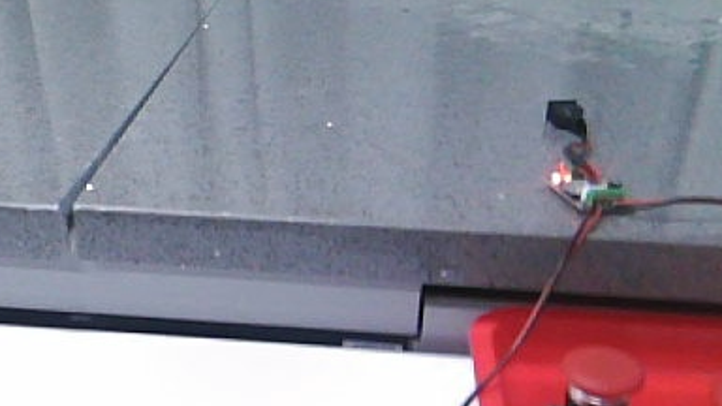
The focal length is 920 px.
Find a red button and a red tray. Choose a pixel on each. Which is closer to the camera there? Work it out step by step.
Red button: at (610, 373), depth ~ 44.4 cm
Red tray: at (685, 352), depth ~ 56.0 cm
Comparison: 44.4 < 56.0
Closer to the camera: red button
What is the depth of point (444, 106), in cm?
72.9
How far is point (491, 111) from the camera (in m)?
0.715
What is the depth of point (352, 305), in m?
0.598
